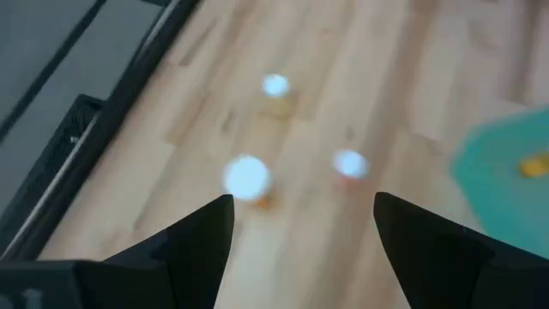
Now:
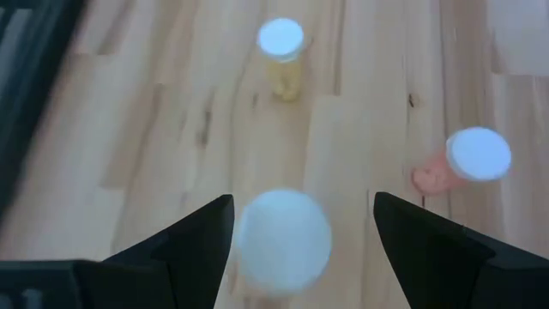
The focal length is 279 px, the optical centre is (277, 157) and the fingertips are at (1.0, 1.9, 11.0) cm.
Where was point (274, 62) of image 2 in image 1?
[269, 96]
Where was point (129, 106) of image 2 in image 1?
[188, 99]
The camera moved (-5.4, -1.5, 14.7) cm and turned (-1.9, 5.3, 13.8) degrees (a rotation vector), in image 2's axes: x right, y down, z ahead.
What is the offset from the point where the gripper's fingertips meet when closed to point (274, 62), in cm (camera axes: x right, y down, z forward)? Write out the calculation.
Match in image 1: (269, 96)
Lens distortion: small
With the camera's turn undone = (269, 96) rotated by (1.9, -5.3, -13.8) degrees = (227, 93)
Disparity in x = 227 − 274 = -47 px
Pixels from centre = 227 − 277 = -50 px
Depth = (focal length × move right − pixels from centre × move ahead) ÷ disparity = (279 × (-5.4) − (-50) × 14.7) ÷ (-47) = (-1506.6 − (-735)) ÷ (-47) = -771.6 ÷ (-47) = 16.4 cm
Right of the camera = (x − centre x) × depth ÷ focal length = (274 − 277) × 16.4 ÷ 279 = -0.2 cm
Down from the camera = (y − centre y) × depth ÷ focal length = (62 − 157) × 16.4 ÷ 279 = -5.6 cm
From the fingertips = (right, down, depth) − fingertips = (-0.2, -5.6, 16.4) − (1.0, 1.9, 11.0) = (-1.2, -7.5, 5.4) cm
Between the fingers? no
